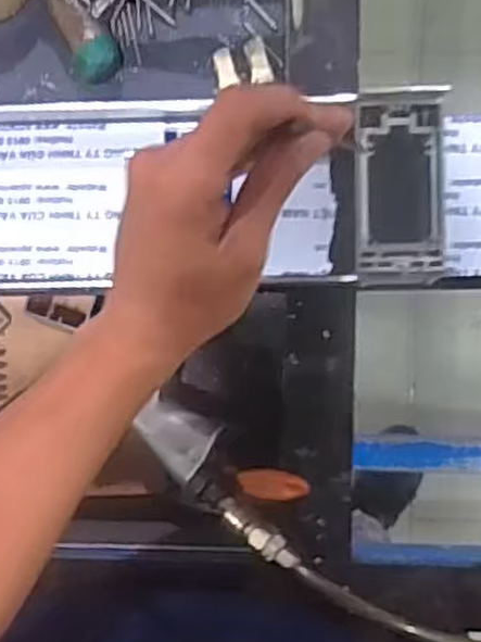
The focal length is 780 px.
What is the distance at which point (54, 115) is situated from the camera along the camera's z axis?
0.510m

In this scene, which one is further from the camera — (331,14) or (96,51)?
(96,51)

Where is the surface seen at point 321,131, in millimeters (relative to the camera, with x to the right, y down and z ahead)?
(37, -88, 366)

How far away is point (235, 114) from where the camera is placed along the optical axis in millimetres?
327

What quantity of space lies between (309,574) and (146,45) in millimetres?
460

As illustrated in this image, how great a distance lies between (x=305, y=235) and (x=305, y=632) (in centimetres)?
25.2

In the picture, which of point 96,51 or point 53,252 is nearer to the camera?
point 53,252

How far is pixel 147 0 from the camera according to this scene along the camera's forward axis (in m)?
0.678

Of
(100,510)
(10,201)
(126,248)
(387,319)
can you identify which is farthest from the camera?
(387,319)

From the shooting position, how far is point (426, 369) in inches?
53.90

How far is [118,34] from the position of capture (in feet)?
2.222

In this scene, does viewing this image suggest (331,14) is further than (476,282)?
Yes

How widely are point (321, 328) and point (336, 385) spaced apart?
0.138 feet

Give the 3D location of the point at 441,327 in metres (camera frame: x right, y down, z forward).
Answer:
(0.346, 0.012, 1.366)

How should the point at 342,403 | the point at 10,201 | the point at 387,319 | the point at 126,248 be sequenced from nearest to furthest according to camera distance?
the point at 126,248, the point at 10,201, the point at 342,403, the point at 387,319

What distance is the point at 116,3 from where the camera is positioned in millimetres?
674

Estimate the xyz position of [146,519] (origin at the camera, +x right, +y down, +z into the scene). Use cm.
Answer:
(-7.9, 16.6, 64.2)

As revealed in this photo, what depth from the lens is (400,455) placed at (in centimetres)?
120.1

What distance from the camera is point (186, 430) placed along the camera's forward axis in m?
0.588

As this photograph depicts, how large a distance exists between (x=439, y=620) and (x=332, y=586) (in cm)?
8.4

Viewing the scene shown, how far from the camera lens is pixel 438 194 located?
1.554ft

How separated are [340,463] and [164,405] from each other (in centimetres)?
14.6

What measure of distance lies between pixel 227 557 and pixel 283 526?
51 millimetres
